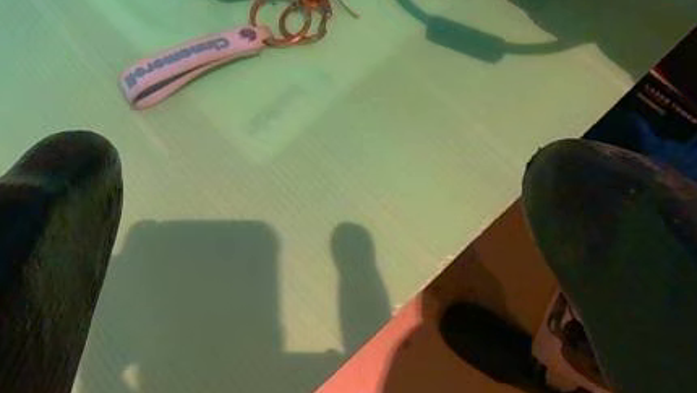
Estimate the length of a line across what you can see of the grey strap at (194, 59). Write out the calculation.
True size ≈ 6.8 cm
Edge pixels: (123, 95), (261, 26)
Apparent size = √((261 - 123)² + (95 - 26)²) = 154 px
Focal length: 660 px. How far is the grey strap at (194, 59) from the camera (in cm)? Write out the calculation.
Distance = focal length × true size / apparent size = 660 × 6.8 / 154 = 29.1 cm
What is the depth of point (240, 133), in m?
0.28
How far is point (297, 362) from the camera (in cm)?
23.5
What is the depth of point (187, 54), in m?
0.28
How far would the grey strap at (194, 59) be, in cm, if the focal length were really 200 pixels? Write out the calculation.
Distance = focal length × true size / apparent size = 200 × 6.8 / 154 = 8.8 cm
